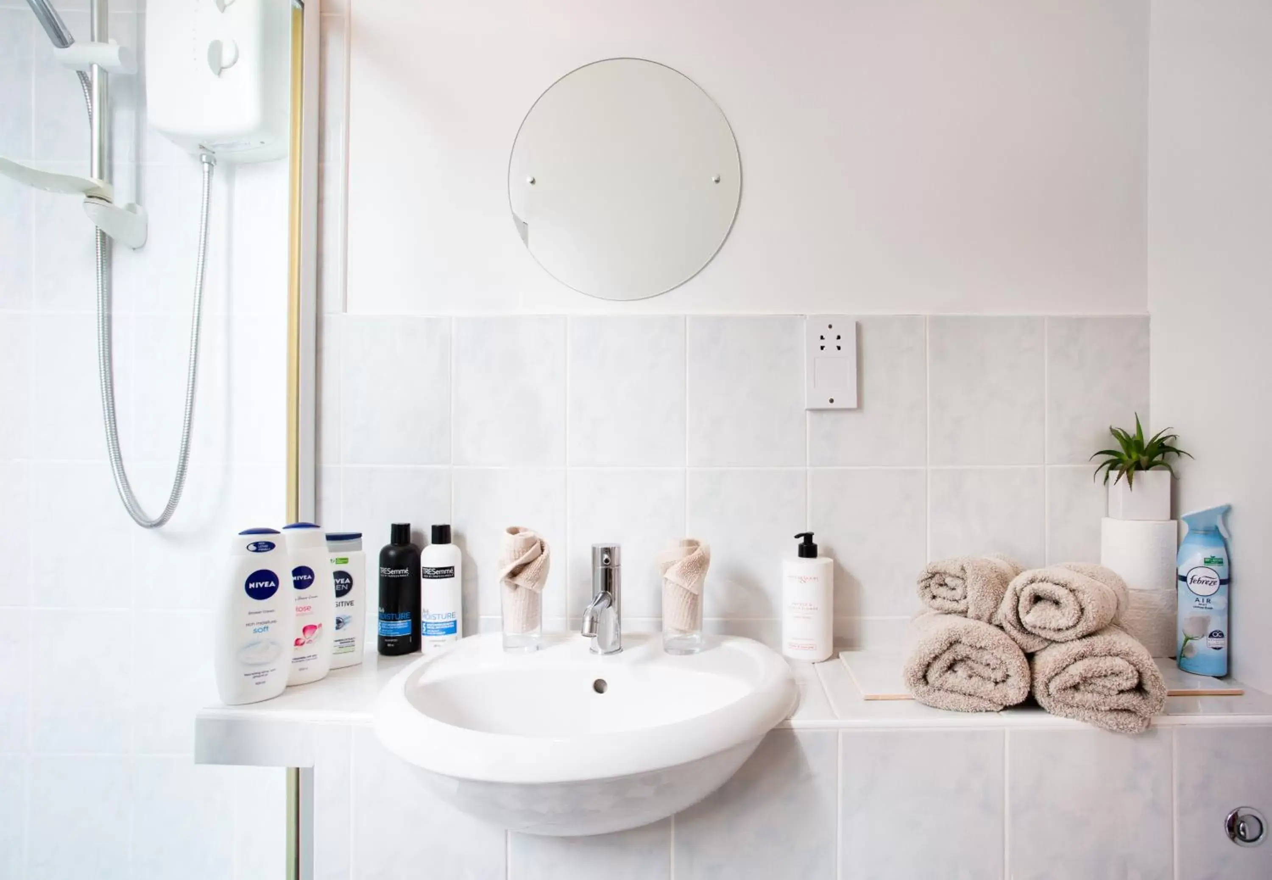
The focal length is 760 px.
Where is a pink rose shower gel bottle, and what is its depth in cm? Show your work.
Position in the image: (311, 602)
Endpoints: (308, 523), (313, 680)
Apparent span = sqrt((313 - 308)^2 + (680 - 523)^2) = 157 px
Physical span: about 20.5 cm
Distance from the camera = focal length * physical span / apparent span = 760 * 20.5 / 157 = 99.2 cm
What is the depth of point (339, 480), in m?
1.16
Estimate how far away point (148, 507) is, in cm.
89.8
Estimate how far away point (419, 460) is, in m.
1.16
